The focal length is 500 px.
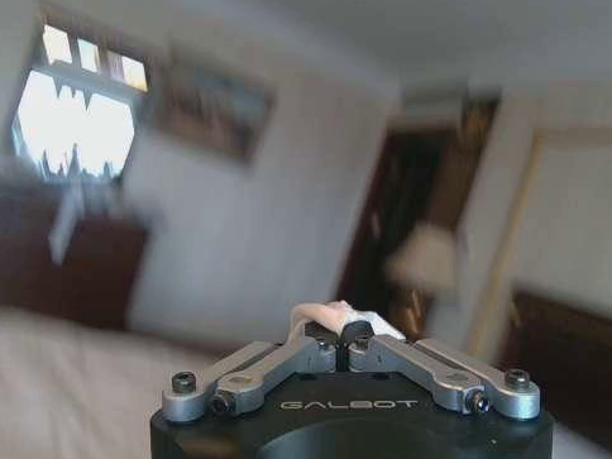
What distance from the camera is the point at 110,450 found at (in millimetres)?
1002

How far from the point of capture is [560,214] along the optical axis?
2390 millimetres

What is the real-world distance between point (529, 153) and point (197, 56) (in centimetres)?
221.1

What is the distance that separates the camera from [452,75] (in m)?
3.46

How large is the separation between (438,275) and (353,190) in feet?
4.93

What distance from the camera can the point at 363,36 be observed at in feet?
11.18

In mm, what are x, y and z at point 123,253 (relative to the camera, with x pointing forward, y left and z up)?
(2917, 1069, -140)

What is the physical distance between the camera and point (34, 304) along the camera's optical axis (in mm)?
2762

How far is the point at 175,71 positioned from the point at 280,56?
0.78 meters

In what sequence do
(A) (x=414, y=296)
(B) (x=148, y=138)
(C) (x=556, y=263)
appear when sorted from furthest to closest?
(B) (x=148, y=138) → (A) (x=414, y=296) → (C) (x=556, y=263)

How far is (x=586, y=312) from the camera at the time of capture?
6.867 ft

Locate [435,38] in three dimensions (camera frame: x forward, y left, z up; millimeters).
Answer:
(3113, -823, 1212)

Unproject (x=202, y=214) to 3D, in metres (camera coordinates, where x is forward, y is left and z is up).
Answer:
(3.564, 0.735, 0.109)

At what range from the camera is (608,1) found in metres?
2.19

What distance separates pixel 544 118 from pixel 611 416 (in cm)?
150.7

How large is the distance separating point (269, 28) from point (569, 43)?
196.9 cm

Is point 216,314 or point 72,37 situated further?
point 216,314

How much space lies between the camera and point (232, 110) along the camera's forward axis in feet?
11.57

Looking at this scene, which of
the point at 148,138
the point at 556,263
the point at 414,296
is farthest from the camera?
the point at 148,138

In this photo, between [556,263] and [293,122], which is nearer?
[556,263]

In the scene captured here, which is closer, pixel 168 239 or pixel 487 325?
pixel 487 325

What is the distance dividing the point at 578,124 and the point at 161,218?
2.35 meters

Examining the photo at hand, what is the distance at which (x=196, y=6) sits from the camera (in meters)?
3.32
